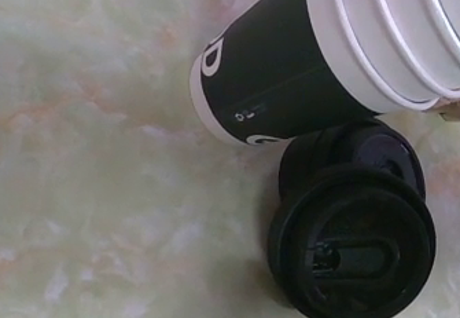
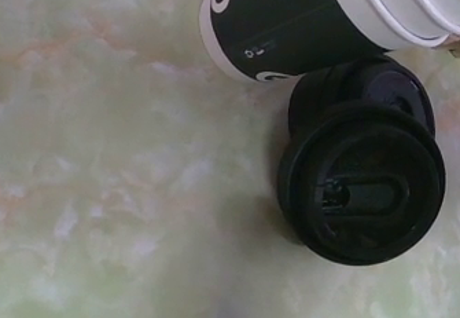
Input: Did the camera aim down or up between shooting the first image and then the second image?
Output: Down.
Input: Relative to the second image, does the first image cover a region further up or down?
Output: Up.
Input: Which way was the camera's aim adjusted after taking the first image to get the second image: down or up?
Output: Down.
